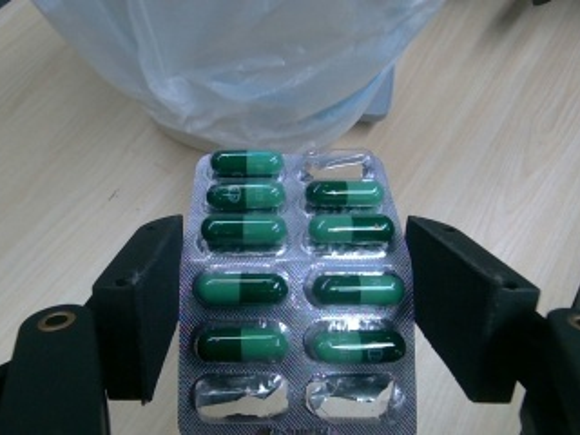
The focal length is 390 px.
**Distance of the spot at x=430, y=125 relative to the pill strip located at x=292, y=292? Report lengths in mm. Number only.**
323

**The pill strip located at x=292, y=292: less than 200 mm from camera? True or false?**
true

**Who's closer to the camera, the spot at x=403, y=296 or the spot at x=430, y=125?**
spot at x=403, y=296

